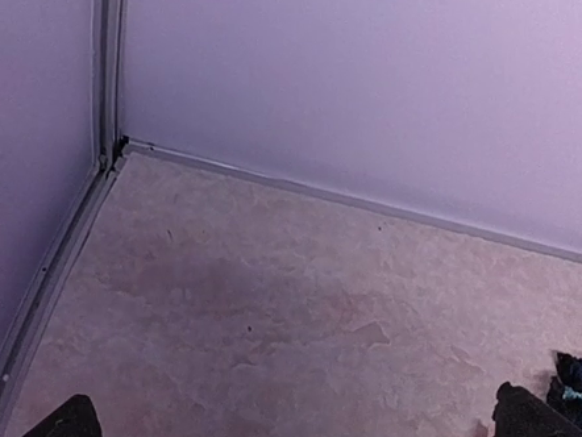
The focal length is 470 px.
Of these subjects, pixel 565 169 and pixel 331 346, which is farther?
pixel 565 169

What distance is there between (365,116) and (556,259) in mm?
400

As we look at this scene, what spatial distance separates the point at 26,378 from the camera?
0.364 metres

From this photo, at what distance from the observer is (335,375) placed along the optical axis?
17.81 inches

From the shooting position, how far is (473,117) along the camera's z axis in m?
0.541

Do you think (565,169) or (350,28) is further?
(565,169)

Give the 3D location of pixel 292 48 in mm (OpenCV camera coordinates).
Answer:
(2, -192, 500)

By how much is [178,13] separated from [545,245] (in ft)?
2.113

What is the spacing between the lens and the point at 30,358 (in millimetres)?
381

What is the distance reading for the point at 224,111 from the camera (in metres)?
0.574

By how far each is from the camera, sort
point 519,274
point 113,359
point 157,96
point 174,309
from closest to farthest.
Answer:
point 113,359 → point 174,309 → point 157,96 → point 519,274

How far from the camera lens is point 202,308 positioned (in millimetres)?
467

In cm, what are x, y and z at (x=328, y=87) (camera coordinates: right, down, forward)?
(4.4, -15.4, 53.4)

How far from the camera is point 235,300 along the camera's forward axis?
485mm

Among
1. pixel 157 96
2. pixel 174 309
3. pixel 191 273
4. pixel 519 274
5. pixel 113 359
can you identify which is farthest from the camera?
pixel 519 274

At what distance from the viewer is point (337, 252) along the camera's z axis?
1.851ft

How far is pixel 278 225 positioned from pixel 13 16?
0.380 metres

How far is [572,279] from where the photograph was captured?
0.642m

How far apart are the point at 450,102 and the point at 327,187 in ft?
0.689

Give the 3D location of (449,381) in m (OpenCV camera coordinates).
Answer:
(0.175, 0.182, 0.476)

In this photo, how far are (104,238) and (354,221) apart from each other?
314 millimetres

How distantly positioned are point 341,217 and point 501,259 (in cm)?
24.8

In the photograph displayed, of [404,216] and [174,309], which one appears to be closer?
[174,309]
